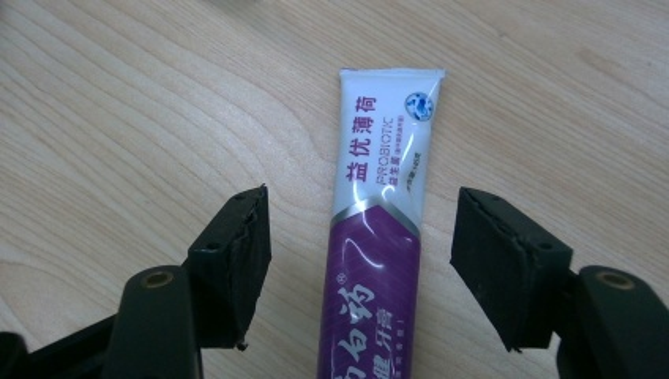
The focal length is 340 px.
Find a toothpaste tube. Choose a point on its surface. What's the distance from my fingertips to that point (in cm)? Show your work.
Where the fingertips would meet: pixel (361, 209), depth ~ 11.2 cm
Toothpaste tube: pixel (388, 97), depth ~ 14.2 cm
Ahead = object depth - fingertip depth = 14.2 - 11.2 = 3.0 cm
Right of the fingertips ~ 1.4 cm
Down from the fingertips ~ -4.5 cm
Total distance = sqrt(ahead**2 + right**2 + down**2) = sqrt(3.0**2 + 1.4**2 + (-4.5)**2) = 5.6 cm
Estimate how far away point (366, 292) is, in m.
0.121
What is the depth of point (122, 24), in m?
0.175
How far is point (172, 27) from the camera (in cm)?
17.3
